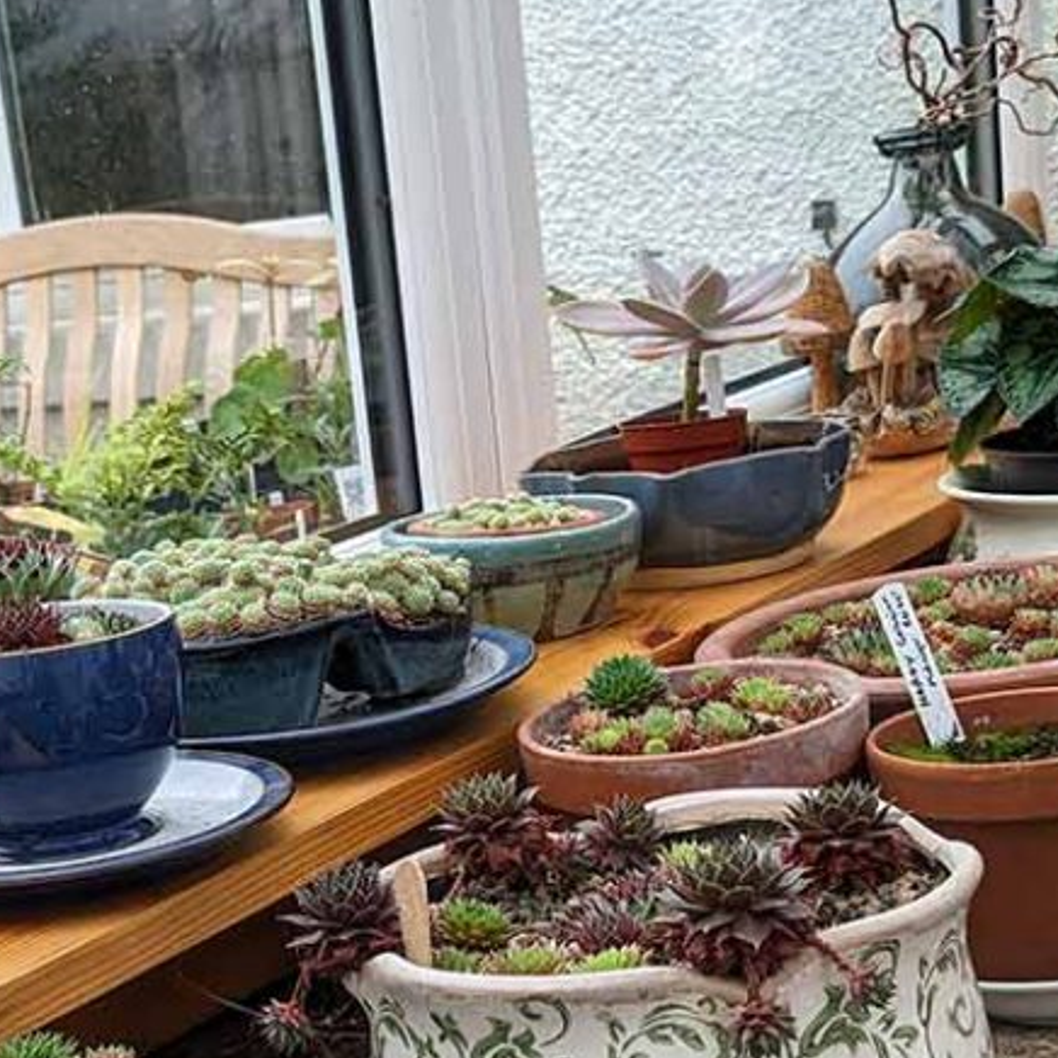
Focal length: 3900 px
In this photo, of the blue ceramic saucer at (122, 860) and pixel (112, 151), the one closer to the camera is the blue ceramic saucer at (122, 860).
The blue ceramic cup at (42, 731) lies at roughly 1.44 m from the camera.
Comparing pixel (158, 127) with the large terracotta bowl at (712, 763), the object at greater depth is pixel (158, 127).
